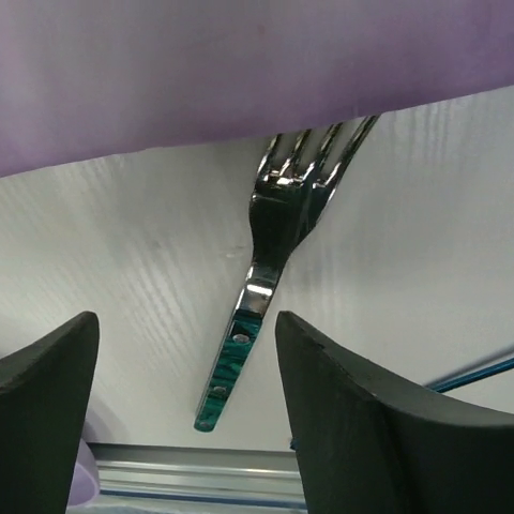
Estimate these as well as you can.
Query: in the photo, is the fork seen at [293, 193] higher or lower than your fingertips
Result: higher
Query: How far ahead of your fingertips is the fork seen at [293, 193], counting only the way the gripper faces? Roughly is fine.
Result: approximately 2 cm
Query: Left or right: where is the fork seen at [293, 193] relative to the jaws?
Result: right
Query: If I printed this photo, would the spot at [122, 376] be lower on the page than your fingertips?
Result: yes
